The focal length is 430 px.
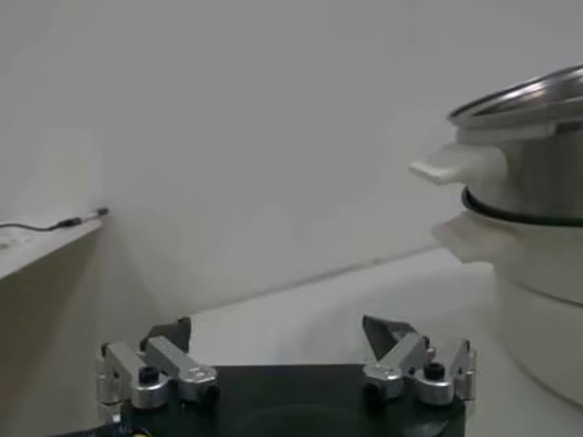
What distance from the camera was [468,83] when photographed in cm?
64.4

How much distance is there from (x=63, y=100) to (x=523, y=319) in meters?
0.699

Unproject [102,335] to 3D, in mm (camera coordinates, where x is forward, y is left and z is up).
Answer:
(780, 356, -221)

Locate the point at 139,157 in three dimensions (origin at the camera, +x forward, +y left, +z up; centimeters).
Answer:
(69.3, 25.2, 10.0)

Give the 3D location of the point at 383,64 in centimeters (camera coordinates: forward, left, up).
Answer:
(64.3, -13.2, 22.4)

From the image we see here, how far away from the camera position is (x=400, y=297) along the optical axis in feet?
1.891

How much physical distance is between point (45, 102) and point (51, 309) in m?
0.378

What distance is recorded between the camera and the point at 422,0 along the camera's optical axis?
0.619m

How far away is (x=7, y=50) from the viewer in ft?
2.170

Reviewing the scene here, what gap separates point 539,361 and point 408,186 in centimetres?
38.9

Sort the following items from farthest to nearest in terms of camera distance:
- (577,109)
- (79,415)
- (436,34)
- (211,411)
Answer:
(79,415), (436,34), (577,109), (211,411)

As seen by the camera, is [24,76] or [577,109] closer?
[577,109]

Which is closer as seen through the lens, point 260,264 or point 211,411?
point 211,411

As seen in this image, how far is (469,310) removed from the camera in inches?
19.49

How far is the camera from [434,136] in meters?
0.665

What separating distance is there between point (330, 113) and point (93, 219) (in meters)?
0.421

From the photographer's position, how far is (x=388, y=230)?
703mm

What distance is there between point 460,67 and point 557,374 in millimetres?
463

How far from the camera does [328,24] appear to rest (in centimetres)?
63.2

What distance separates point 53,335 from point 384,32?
78.4 centimetres

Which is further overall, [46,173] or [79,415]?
[79,415]

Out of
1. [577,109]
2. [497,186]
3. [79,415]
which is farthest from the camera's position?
[79,415]

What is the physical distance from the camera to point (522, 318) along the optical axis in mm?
332
